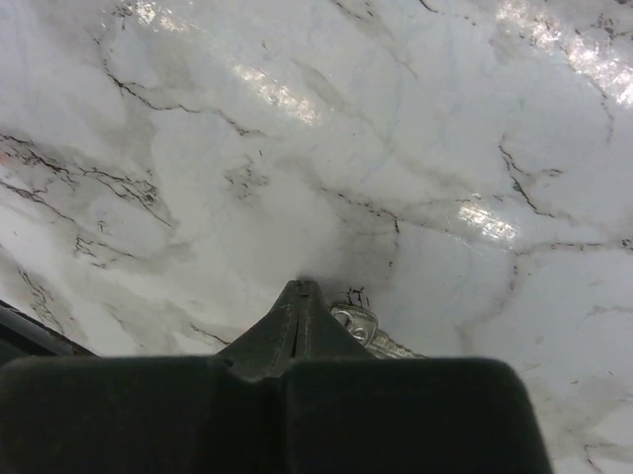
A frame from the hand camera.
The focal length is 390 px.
> What's the range from the camera to the point at x=157, y=86?
A. 2 cm
B. 7 cm
C. 12 cm
D. 4 cm
C
> Find the depth of the point at x=602, y=253.
A. 24 cm
B. 12 cm
B
> Estimate the camera's range to the point at x=150, y=236.
A. 16 cm
B. 34 cm
A
> Which object has the greater depth, the point at x=22, y=146 or the point at x=258, y=67?
A. the point at x=22, y=146
B. the point at x=258, y=67
A
> How far into the scene is the point at x=266, y=164, counting from the camera?
A. 4 cm
B. 7 cm
C. 25 cm
D. 13 cm
D
> Can you measure the point at x=157, y=86 to the point at x=22, y=146?
A. 7 cm
B. 3 cm
A
